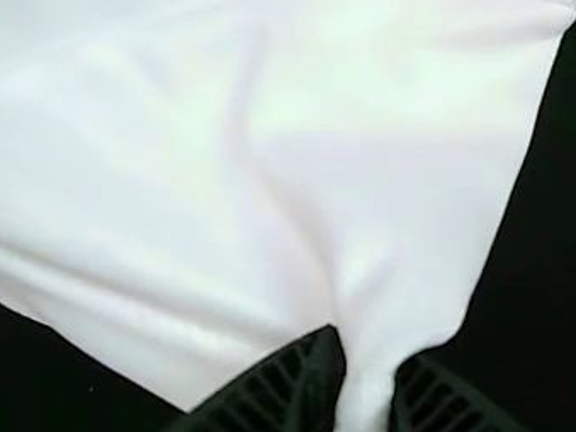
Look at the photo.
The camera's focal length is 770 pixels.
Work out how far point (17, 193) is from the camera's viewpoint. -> Close to 18.4 cm.
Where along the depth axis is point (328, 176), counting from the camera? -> Maybe 16.6 cm.
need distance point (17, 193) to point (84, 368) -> Best guess: 5.6 cm.
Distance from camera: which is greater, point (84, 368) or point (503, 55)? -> Point (84, 368) is further.
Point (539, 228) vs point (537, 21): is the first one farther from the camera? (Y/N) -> Y.
